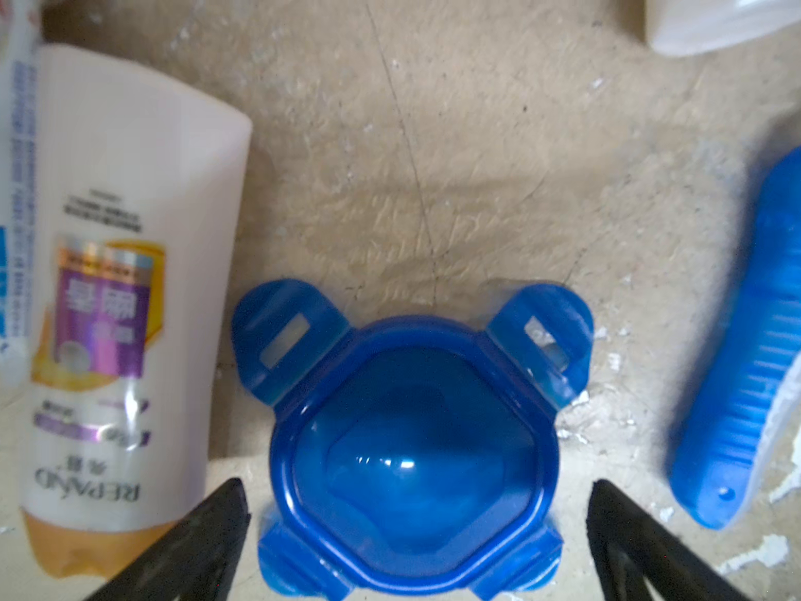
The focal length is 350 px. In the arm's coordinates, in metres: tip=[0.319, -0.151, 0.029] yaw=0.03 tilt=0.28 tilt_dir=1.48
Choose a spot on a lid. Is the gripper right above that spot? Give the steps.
Lid: pixel (413, 455)
Spot straight below the gripper: (416, 474)
Gap right in the picture ≈ -0.001 m
Gap up in the picture ≈ 0.006 m
Picture right, in the arm's axes = (cos(yaw), sin(yaw)) = (cos(0.03), sin(0.03)) = (1.000, 0.030)
Picture up, in the arm's axes = (-sin(yaw), cos(yaw)) = (-0.030, 1.000)
Move = gap right × picture right + gap up × picture up = -0.001 × (1.000, 0.030) + 0.006 × (-0.030, 1.000) = (-0.001, 0.006) m
Goal = tip + move = (0.319, -0.151) + (-0.001, 0.006) = (0.318, -0.145) m
Distance to move = √((-0.001)² + 0.006²) = 0.006 m
Lined up (within 0.02 m)? 0.006 < 0.02, so yes
